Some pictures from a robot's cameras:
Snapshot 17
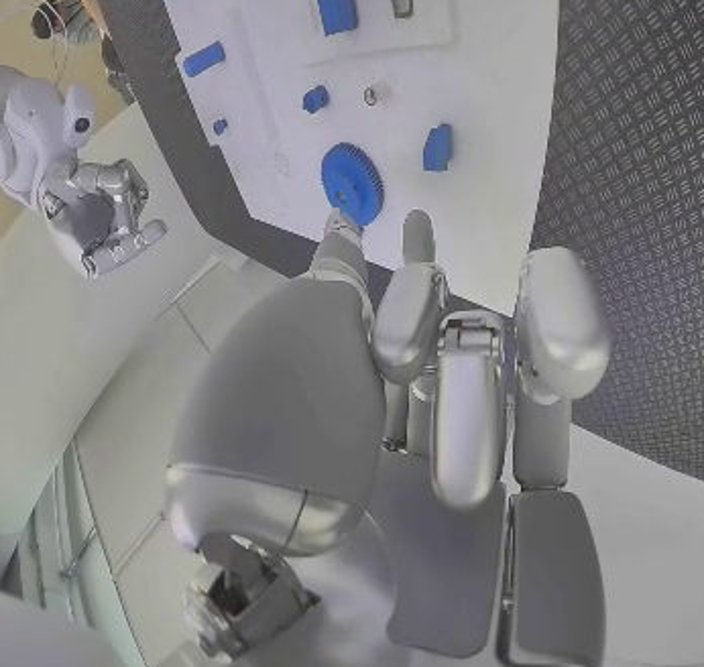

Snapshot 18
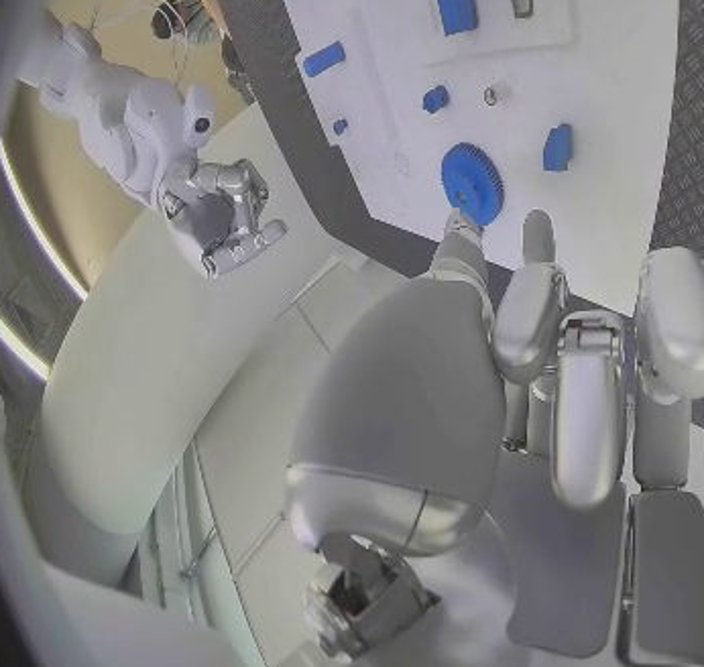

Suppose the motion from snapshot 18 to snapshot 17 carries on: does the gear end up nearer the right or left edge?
left
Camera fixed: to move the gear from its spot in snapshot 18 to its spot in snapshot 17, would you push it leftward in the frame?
yes
